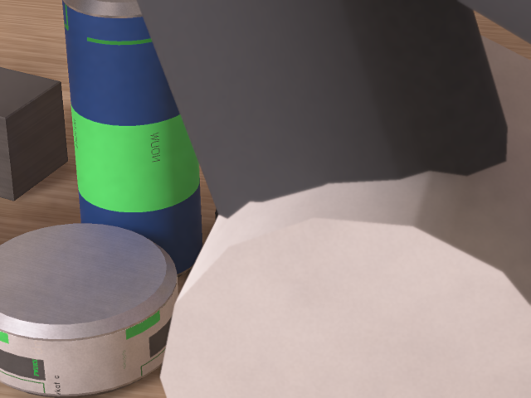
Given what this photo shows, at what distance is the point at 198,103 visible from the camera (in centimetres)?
42.8

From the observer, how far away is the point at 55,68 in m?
0.937

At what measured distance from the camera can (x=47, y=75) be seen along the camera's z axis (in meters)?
0.930

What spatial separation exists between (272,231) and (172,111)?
0.297m

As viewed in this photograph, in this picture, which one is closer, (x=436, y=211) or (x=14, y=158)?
(x=436, y=211)

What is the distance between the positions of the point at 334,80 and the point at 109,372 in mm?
284

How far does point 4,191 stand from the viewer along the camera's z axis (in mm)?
808

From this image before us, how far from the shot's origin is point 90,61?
2.257ft

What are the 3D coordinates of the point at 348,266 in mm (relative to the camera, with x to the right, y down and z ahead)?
(20, 16, 410)

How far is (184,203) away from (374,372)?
0.312 m

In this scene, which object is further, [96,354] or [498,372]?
[96,354]

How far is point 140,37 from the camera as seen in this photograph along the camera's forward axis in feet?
2.228

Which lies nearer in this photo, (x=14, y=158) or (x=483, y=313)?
(x=483, y=313)

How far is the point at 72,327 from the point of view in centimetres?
65.4

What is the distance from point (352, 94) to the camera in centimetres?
41.1

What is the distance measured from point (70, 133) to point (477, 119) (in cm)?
46.2

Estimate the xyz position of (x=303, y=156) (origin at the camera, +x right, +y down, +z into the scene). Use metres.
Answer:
(0.009, -0.011, 0.418)
